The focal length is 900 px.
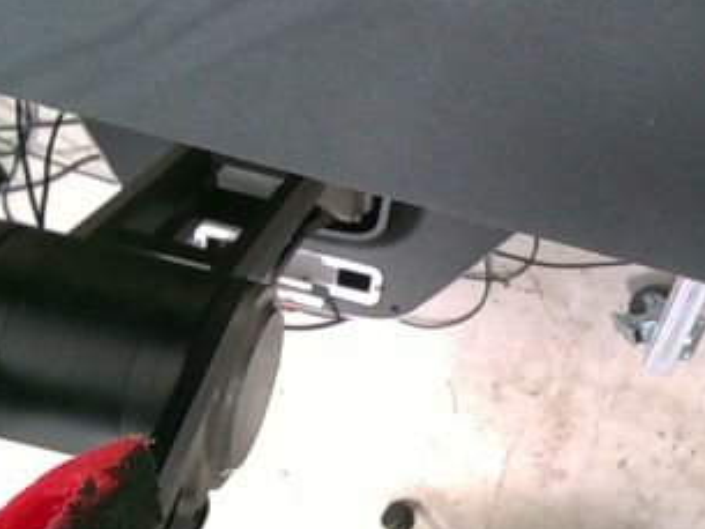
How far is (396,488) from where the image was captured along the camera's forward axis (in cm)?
189.9

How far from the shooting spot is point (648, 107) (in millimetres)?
177

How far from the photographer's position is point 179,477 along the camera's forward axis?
0.466 m

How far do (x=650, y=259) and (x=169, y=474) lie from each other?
32.4 centimetres

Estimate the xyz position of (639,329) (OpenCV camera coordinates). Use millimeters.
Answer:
(449, 102, 1353)

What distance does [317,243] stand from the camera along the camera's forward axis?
1.007 metres

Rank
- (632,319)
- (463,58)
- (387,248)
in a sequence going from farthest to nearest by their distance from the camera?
(632,319)
(387,248)
(463,58)

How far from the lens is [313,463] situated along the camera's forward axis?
6.244 feet

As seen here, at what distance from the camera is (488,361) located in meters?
1.591

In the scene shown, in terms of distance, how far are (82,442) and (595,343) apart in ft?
3.704

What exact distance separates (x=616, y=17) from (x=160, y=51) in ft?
0.316

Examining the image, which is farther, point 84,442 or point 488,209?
point 84,442

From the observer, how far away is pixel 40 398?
1.667ft

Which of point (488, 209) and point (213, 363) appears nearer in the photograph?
point (488, 209)

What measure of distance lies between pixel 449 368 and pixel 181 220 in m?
0.954

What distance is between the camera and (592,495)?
1.761m

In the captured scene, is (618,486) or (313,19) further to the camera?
(618,486)

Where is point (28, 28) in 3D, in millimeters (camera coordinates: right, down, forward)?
(-68, -50, 204)

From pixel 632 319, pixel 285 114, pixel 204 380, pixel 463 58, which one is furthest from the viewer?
pixel 632 319

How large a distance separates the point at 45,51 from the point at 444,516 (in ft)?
6.015

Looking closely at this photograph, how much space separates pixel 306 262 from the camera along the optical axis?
40.76 inches

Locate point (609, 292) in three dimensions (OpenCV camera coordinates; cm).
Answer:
(41.7, 4.6, 141.2)

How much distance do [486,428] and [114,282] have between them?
1282 millimetres
